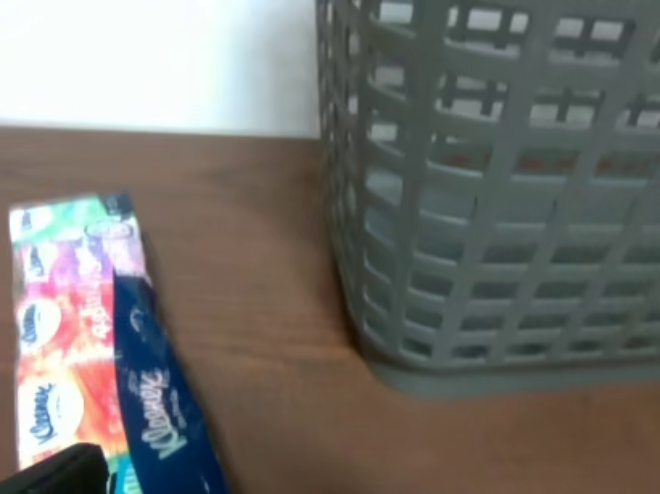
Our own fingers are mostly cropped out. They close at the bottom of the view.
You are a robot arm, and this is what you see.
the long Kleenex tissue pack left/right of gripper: Left
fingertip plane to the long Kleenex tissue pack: 107 mm
